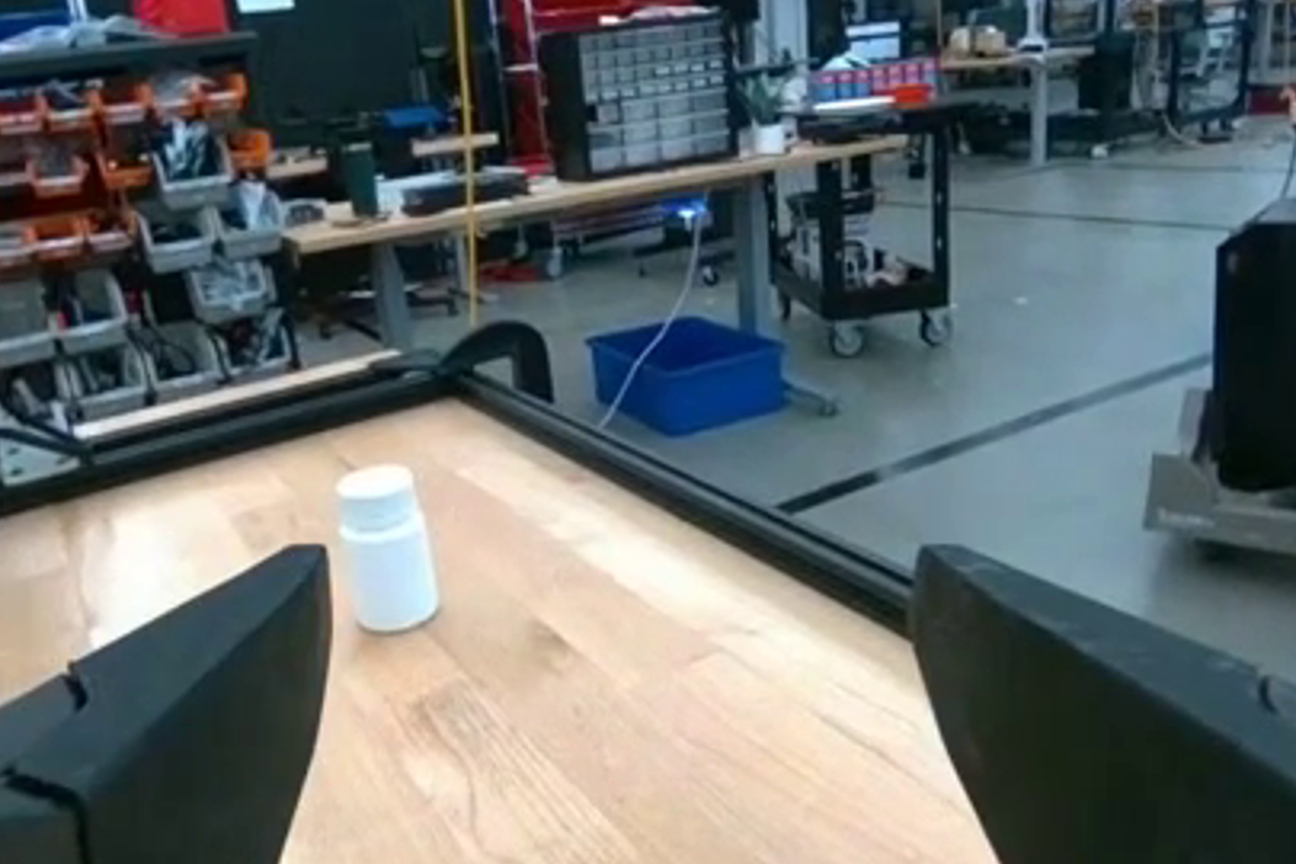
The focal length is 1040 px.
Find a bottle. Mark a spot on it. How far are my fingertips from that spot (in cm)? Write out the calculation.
Where the fingertips would meet: at (617, 585), depth: about 10.9 cm
Bottle: at (388, 548), depth: about 47.1 cm
Ahead = object depth - fingertip depth = 47.1 - 10.9 = 36.2 cm
Right of the fingertips: about -6.9 cm
Down from the fingertips: about 4.5 cm
Total distance = sqrt(ahead^2 + right^2 + down^2) = sqrt(36.2^2 + (-6.9)^2 + 4.5^2) = 37.1 cm
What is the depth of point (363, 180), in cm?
261.1
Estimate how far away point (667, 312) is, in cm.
380.7
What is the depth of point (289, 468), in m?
0.706
